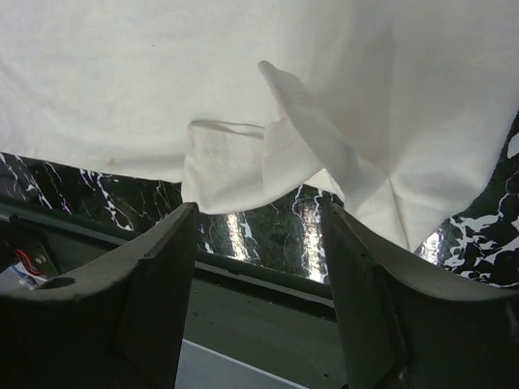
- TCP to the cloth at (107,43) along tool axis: 6.2 inches.
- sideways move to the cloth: Left: 4.3 inches.
